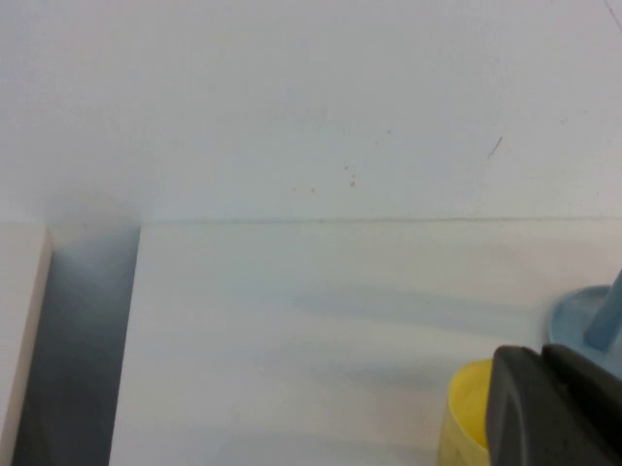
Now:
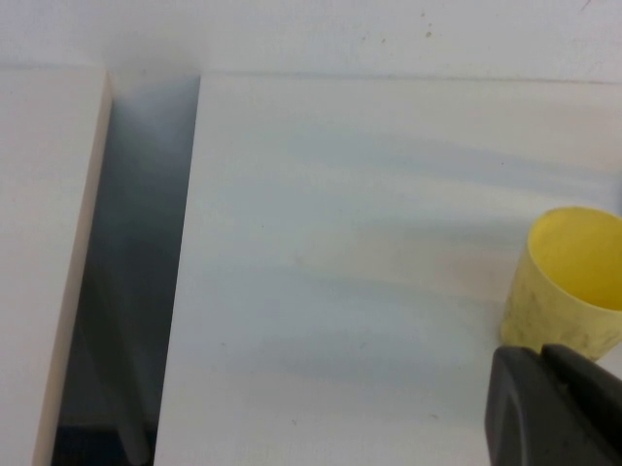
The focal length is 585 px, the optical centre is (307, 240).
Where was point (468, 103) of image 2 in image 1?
[394, 243]
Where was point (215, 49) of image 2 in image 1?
[154, 202]
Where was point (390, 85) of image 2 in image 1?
[321, 229]
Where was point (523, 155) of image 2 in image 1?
[446, 293]
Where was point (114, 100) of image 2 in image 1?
[54, 252]
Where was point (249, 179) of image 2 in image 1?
[186, 331]
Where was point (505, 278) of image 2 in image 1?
[437, 422]
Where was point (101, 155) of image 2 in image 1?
[38, 312]
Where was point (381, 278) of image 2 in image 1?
[318, 430]
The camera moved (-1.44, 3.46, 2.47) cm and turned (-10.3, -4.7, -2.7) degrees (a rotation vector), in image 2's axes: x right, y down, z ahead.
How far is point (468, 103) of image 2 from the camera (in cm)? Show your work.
Same point in image 1: (394, 243)
Lens distortion: small
With the camera's turn undone = (394, 243) rotated by (10.3, 4.7, 2.7) degrees = (448, 141)
Parallax in y = 141 - 103 = 38 px
Pixels from centre = 141 - 240 = -99 px
Depth = (focal length * move down - pixels from centre * move ahead) / parallax = (585 * 3.46 - (-99) * 2.47) / 38 = (2024.1 - (-244.53)) / 38 = 2268.63 / 38 = 59.7 cm
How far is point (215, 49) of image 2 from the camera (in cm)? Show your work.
Same point in image 1: (154, 202)
Lens distortion: small
With the camera's turn undone = (154, 202) rotated by (10.3, 4.7, 2.7) degrees = (205, 89)
Parallax in y = 89 - 49 = 40 px
Pixels from centre = 89 - 240 = -151 px
Depth = (focal length * move down - pixels from centre * move ahead) / parallax = (585 * 3.46 - (-151) * 2.47) / 40 = (2024.1 - (-372.97)) / 40 = 2397.07 / 40 = 59.9 cm
